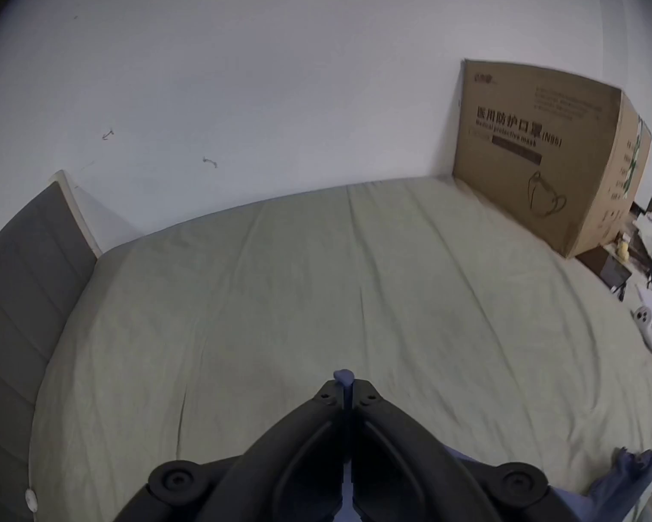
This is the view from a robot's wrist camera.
1. Please tell me the depth of point (486, 102) as seen from the camera.
Options: 609mm | 915mm
609mm
2. Does the camera see point (361, 315) at a greater distance than point (502, 137)?
Options: No | Yes
No
3. Give me the depth of point (216, 151).
Options: 993mm | 690mm | 479mm
690mm
4. If you measured from the camera, would point (330, 138) or point (392, 170) be closer?
Options: point (392, 170) | point (330, 138)
point (330, 138)
5. Can you measure point (486, 102) to point (502, 137)?
Options: 149mm | 74mm
149mm
6. Find the distance between point (233, 83) and the camera.
Options: 2444mm | 1181mm | 5056mm | 571mm
571mm
